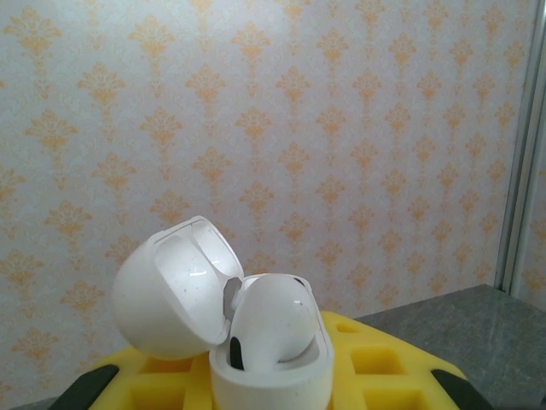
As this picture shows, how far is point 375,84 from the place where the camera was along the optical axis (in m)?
0.602

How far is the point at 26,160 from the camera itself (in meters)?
0.448

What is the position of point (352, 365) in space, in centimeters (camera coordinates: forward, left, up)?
(6.2, -1.6, -3.0)

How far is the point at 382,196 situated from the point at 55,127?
56.5cm

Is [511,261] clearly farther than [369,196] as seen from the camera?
Yes

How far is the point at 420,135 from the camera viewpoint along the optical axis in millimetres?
661

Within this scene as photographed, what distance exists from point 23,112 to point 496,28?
84.0cm

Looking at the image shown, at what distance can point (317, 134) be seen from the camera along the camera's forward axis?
585 mm

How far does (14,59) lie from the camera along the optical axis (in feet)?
1.376

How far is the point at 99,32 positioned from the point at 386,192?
1.800 feet

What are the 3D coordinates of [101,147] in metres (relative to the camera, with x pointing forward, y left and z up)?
(0.475, 0.239, 0.083)

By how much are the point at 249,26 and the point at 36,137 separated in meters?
0.340

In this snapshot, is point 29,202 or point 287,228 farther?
point 287,228

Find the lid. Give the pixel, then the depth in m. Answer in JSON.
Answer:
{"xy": [166, 290], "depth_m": 0.048}

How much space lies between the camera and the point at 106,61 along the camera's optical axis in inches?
17.84

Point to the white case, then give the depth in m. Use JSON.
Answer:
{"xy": [273, 376], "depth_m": 0.051}

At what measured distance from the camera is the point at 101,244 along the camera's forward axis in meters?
0.505

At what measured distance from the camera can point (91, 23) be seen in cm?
43.8

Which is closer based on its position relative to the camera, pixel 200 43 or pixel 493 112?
pixel 200 43
